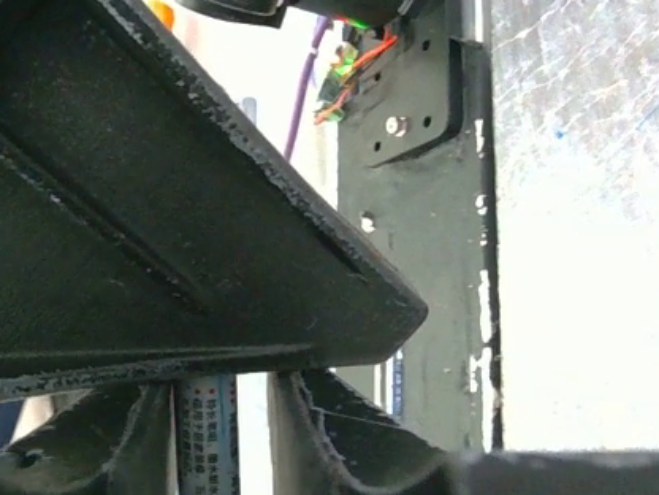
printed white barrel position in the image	(206, 471)
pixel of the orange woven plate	no orange woven plate in view
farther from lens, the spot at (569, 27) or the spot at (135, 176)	the spot at (569, 27)
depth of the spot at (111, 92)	3.4 in
